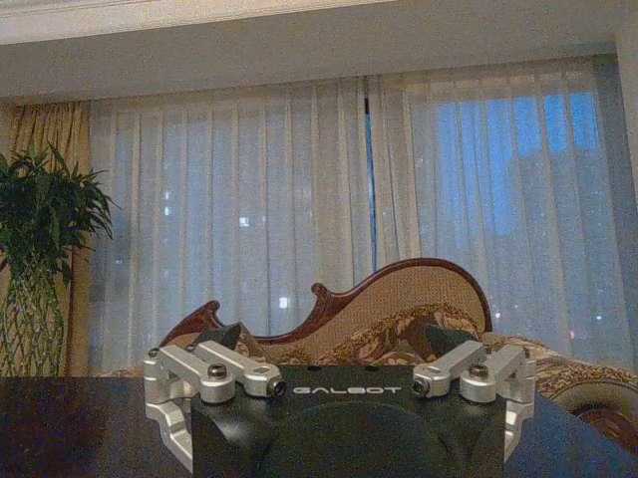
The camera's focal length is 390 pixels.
Check: the spot at pixel 312,244 nearer than 5m to camera?
Answer:
Yes
What is the distance between the camera and the table at pixel 70,423 (metres)?
Answer:
Approximately 0.50m
which is deeper the spot at pixel 116,44 or the spot at pixel 176,295
Answer:
The spot at pixel 176,295
Ranking the spot at pixel 350,35 and the spot at pixel 157,190 by distance from the camera, which comes out farther?
Answer:
The spot at pixel 157,190
What distance separates the spot at pixel 280,300 from the camera (metres)?
Answer:
Approximately 2.66m
The table at pixel 70,423 is how far from the spot at pixel 280,300 (metres)?
Answer:
Approximately 2.16m
does the camera sit more than 4m from the spot at pixel 333,202
Answer:
No
